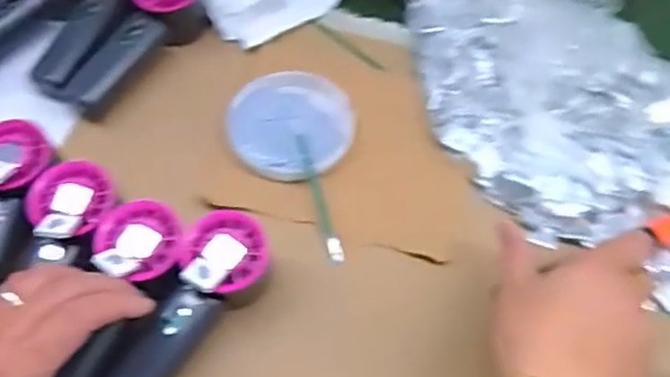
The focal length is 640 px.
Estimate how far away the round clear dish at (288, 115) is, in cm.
53.3
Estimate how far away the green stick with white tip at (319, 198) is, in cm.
50.2
